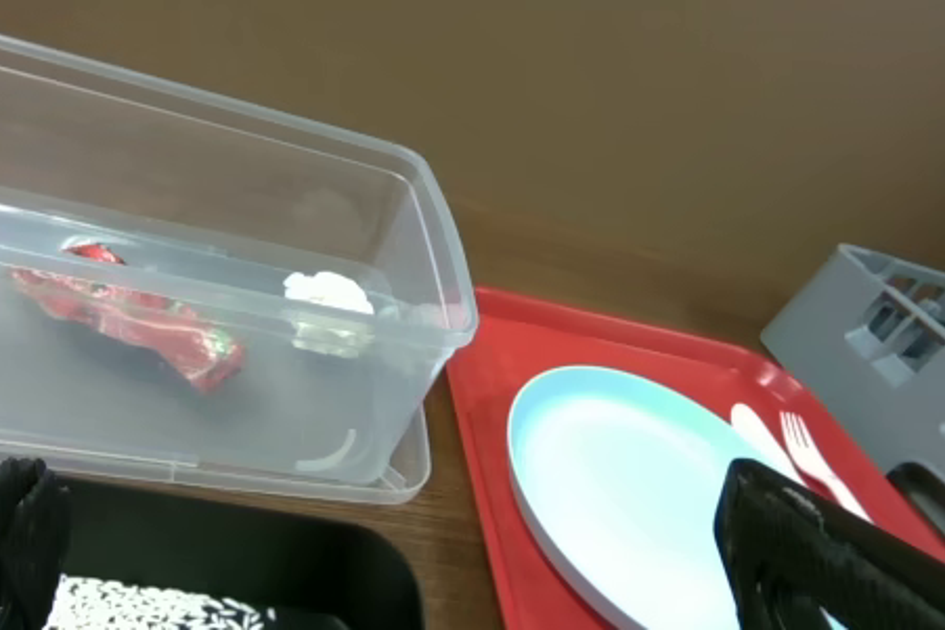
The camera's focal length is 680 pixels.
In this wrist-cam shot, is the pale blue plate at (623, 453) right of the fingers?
Yep.

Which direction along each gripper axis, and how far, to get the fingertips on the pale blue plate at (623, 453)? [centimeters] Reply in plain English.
The gripper should go 13.2 cm to the right, 20.1 cm down and 22.9 cm forward.

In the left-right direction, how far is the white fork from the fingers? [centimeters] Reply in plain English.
Should be 26.9 cm to the right.

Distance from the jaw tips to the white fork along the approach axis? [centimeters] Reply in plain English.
27.1 cm or so.

